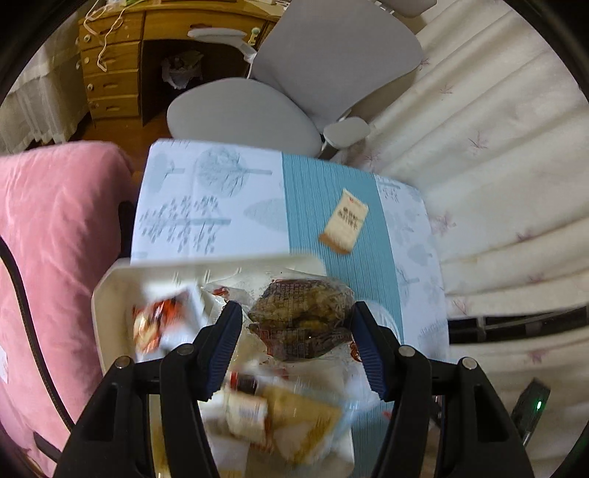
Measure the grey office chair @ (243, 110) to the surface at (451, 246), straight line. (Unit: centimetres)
73.5 cm or so.
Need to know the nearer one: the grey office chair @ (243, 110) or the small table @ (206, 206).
The small table, it seems.
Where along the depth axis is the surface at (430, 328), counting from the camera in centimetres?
Roughly 43.8 cm from the viewpoint.
